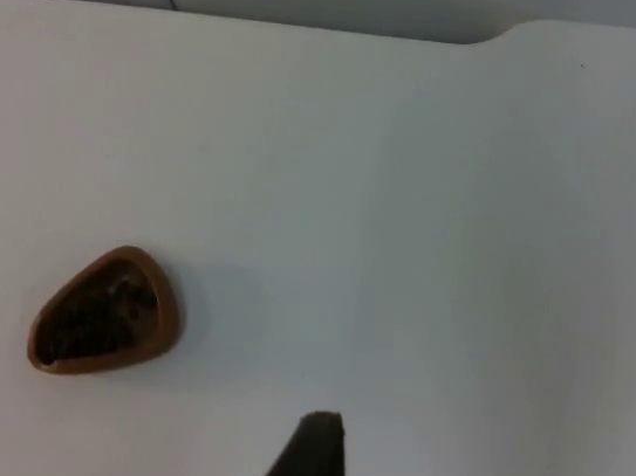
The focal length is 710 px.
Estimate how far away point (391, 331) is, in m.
0.45
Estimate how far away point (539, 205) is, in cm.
47.2
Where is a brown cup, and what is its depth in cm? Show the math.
Location: (113, 318)
Edge pixels: (30, 333), (173, 292)
Size in pixels = √((173 - 30)² + (333 - 292)²) = 149 px
Physical size ≈ 9.2 cm
Distance = focal length · physical size / size in pixels = 710 · 9.2 / 149 = 43.8 cm
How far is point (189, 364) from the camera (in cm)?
45.4
